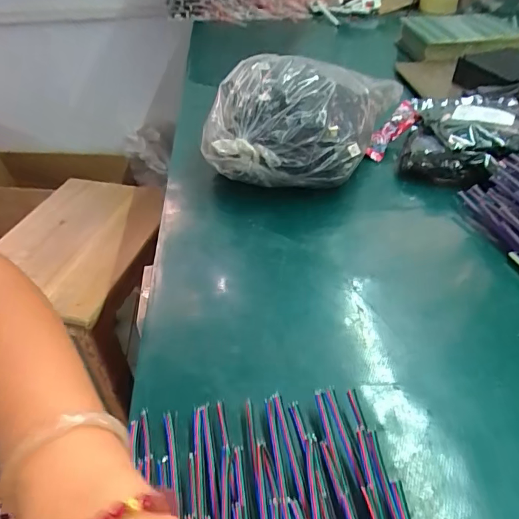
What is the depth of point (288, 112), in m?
0.481
